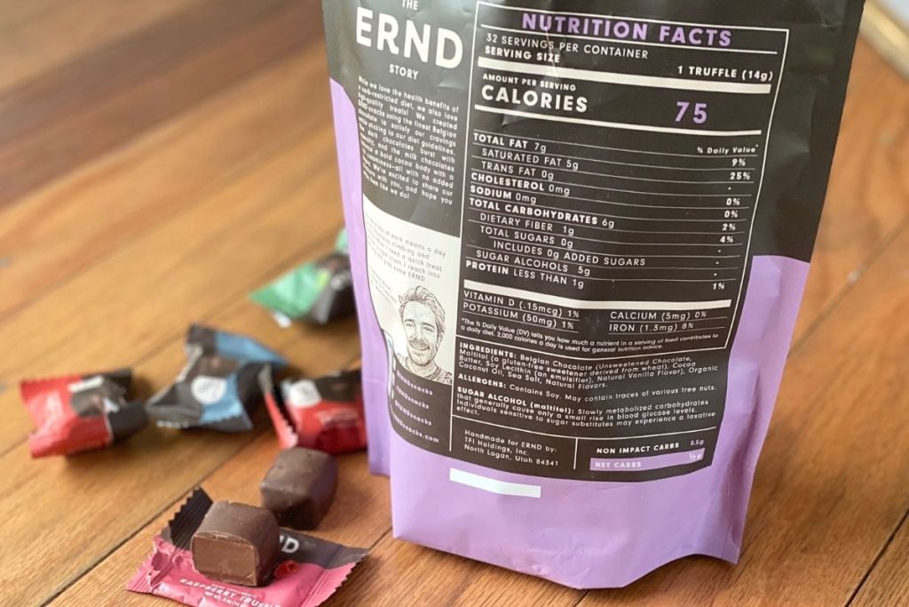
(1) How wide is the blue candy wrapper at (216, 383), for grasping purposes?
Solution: 4.3 centimeters.
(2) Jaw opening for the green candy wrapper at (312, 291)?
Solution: 3.6 centimeters.
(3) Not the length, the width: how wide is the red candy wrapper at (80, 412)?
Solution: 2.8 centimeters.
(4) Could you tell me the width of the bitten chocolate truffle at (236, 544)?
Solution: 2.7 centimeters.
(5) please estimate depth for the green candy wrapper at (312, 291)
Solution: 64.8 centimeters.
